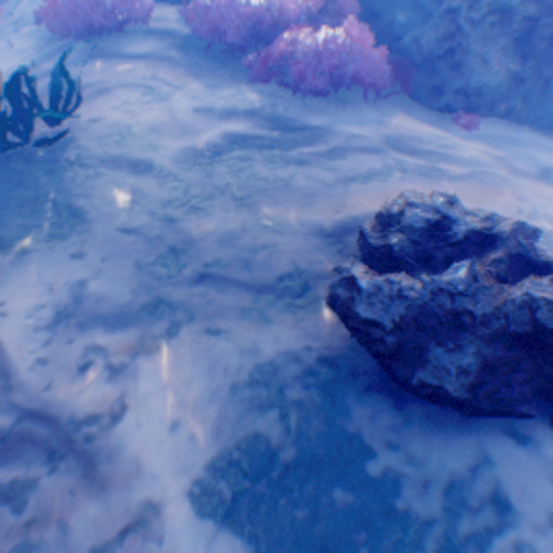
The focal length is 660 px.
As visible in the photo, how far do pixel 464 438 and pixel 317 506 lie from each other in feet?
3.57

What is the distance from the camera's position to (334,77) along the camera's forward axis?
791cm

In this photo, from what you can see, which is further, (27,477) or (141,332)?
(141,332)

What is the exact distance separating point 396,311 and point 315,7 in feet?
20.1

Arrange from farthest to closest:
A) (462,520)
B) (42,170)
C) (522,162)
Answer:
1. (522,162)
2. (42,170)
3. (462,520)

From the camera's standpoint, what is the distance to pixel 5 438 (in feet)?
14.6

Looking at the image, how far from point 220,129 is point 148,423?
12.1 feet

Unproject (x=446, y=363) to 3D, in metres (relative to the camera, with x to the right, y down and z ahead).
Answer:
(1.05, 0.54, 4.41)

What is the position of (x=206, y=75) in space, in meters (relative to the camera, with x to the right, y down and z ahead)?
(-0.91, -2.52, 8.11)

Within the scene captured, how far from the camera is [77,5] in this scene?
8.64 meters

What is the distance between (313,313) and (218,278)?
0.79m

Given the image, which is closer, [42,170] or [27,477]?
[27,477]

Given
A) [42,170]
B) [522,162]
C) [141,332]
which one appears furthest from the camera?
[522,162]

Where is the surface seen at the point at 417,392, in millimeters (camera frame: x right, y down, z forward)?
(886, 743, 4514)

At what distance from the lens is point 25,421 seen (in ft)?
14.8

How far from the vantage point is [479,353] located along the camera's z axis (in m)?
4.38

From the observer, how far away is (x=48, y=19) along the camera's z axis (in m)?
9.11

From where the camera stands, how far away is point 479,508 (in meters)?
4.34

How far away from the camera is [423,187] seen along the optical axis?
255 inches

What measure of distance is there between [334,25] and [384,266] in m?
5.32

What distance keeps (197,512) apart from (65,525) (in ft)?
2.79

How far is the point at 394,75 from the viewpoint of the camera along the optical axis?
8.63 m

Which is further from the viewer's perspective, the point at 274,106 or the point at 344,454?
the point at 274,106
